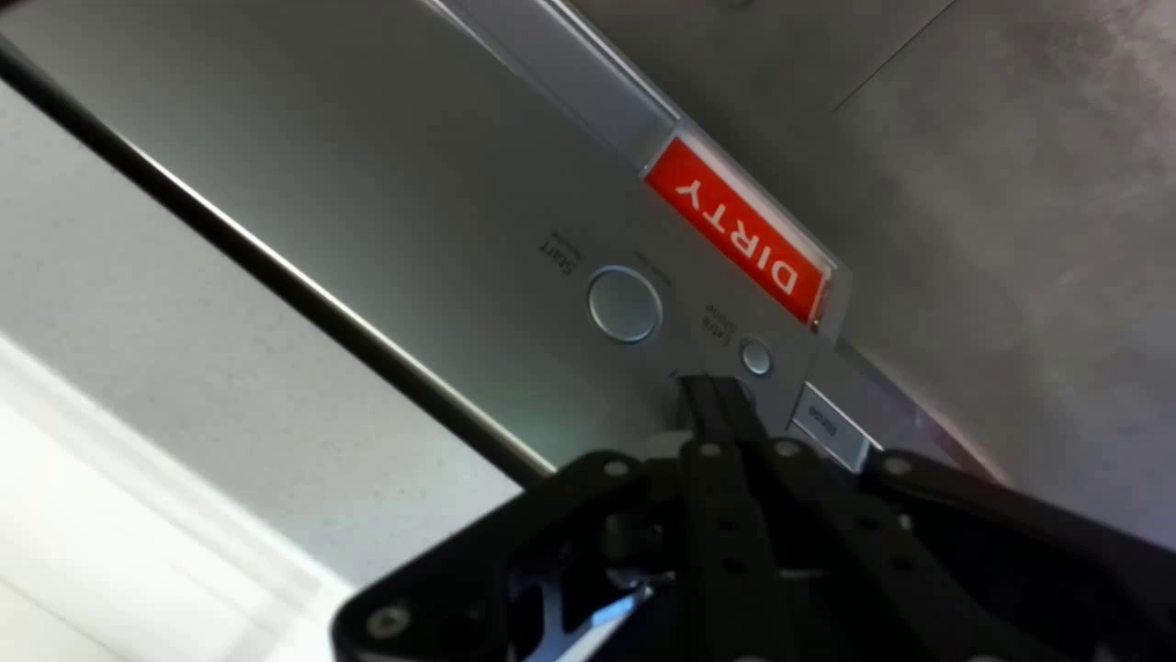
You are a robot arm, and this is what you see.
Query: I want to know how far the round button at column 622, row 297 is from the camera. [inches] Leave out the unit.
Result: 7.2
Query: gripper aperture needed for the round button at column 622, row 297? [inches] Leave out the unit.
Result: 0.8
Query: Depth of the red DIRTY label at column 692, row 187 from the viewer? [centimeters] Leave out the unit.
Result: 22.9
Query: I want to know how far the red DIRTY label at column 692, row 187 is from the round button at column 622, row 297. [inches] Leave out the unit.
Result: 2.6
